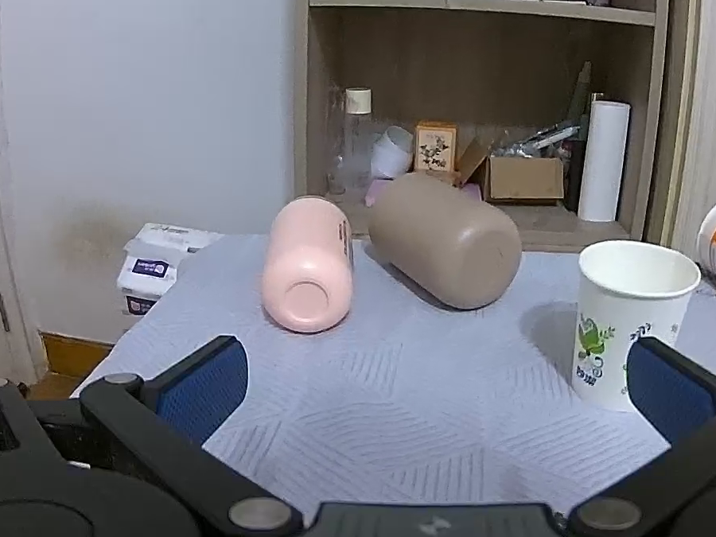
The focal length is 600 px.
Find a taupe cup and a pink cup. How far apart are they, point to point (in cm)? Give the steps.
Taupe cup: pixel (447, 242), depth ~ 38.7 cm
Pink cup: pixel (308, 265), depth ~ 35.2 cm
Offset across the image ~ 8.5 cm
Depth offset = 38.7 - 35.2 = 3.5 cm
Straight-line distance = sqrt(offset across the image**2 + depth offset**2) = sqrt(8.5**2 + 3.5**2) = 9.2 cm
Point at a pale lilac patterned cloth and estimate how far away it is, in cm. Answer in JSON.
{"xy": [424, 396], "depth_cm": 31.4}
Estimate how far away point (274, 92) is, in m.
1.118
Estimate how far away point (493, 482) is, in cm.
25.0
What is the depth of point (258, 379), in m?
0.314
